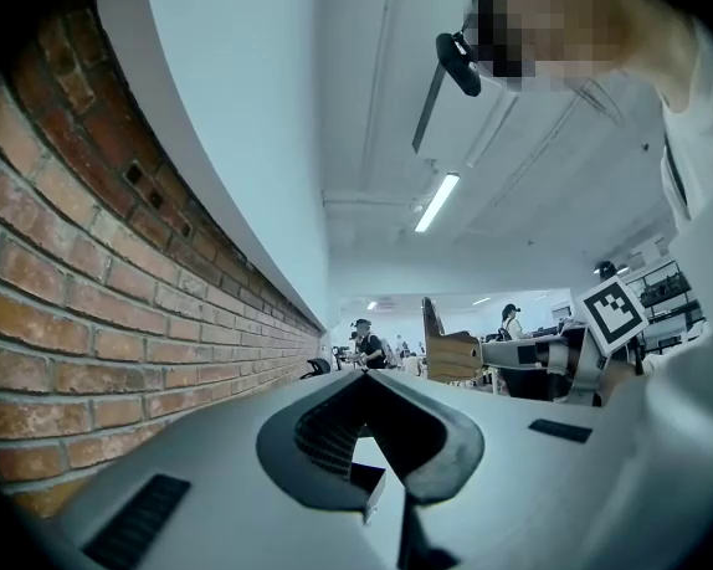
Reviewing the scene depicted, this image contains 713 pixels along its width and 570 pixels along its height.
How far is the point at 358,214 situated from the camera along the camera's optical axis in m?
2.958

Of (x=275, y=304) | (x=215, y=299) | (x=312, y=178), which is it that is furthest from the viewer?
(x=312, y=178)

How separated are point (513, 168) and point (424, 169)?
1.465m

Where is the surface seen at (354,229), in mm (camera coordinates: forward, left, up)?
(3351, 41, 1026)

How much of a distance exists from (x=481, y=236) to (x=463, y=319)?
212.0cm

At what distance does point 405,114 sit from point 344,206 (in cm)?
131.0

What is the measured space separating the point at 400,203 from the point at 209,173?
236.0cm

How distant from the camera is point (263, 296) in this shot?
0.930 meters

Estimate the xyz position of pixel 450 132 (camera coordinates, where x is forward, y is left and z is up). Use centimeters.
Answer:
(131.7, -85.4, 142.9)

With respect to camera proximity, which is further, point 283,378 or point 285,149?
point 283,378

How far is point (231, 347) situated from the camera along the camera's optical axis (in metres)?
0.608

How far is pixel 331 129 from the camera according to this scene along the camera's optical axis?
1.641 meters

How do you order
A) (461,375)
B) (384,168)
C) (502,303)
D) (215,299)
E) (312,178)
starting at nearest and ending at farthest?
(461,375) → (215,299) → (312,178) → (384,168) → (502,303)

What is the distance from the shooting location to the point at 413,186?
2.452 meters

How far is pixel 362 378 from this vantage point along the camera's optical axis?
0.337ft

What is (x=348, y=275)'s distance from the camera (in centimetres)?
377.8

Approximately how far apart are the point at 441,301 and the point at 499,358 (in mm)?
4631

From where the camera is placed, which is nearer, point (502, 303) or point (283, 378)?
point (283, 378)

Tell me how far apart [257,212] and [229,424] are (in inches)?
23.77

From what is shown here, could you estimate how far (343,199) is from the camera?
2.222 m

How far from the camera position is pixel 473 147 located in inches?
56.75

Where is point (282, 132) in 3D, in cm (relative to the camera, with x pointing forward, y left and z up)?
(63.4, 32.4, 63.9)

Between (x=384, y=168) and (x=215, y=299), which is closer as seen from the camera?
(x=215, y=299)
